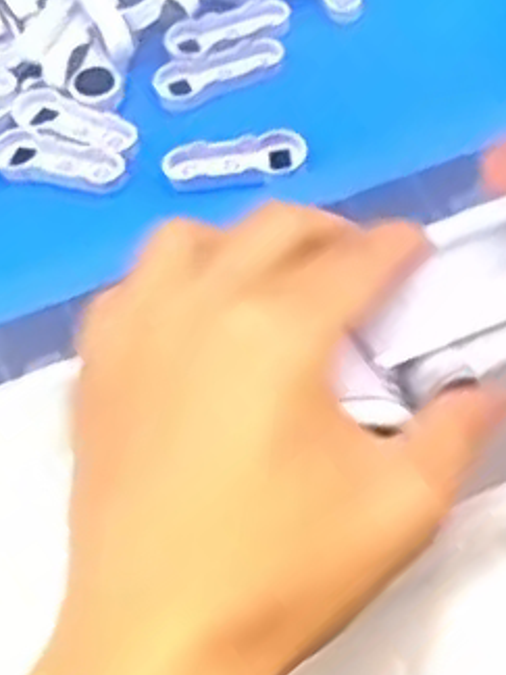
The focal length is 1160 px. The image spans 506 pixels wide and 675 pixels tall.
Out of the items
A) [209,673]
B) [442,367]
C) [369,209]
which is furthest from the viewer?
[369,209]

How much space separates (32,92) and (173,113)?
0.054 m

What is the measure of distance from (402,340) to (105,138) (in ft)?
0.557

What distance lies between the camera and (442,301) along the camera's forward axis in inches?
12.11

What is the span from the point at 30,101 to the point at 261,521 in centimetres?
23.8

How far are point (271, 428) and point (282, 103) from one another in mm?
214

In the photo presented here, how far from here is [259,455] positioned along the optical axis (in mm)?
252

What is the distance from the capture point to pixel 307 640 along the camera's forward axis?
25.3 cm

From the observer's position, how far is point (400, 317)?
0.304 metres

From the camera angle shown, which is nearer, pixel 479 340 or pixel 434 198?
pixel 479 340

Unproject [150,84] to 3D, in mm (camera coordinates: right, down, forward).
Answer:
(-39, -96, 437)

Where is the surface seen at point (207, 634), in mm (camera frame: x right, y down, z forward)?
(-9, 61, 246)

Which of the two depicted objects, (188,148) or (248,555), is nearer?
(248,555)

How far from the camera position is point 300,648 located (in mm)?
253

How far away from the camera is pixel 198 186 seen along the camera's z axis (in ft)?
1.348

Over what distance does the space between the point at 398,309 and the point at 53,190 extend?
164 mm

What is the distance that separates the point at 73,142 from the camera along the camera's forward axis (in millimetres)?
424

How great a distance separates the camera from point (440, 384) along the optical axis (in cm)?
30.3

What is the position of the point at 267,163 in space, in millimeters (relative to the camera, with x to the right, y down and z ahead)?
(5, -63, 416)

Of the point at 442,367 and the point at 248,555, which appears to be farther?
the point at 442,367

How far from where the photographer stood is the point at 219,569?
9.79 inches

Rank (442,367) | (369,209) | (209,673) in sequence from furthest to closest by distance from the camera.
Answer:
(369,209) > (442,367) > (209,673)
